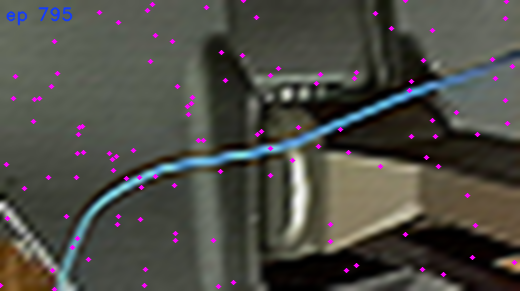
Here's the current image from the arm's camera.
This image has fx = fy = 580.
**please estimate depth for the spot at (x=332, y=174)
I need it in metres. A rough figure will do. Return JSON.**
{"answer_m": 0.39}

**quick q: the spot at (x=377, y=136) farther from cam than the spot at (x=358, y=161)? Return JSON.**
{"answer": true}

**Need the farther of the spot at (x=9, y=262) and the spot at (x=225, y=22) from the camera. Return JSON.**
{"answer": "spot at (x=9, y=262)"}

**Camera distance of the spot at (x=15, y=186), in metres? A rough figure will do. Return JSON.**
{"answer_m": 0.41}

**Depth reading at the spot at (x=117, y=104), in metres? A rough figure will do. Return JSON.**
{"answer_m": 0.44}

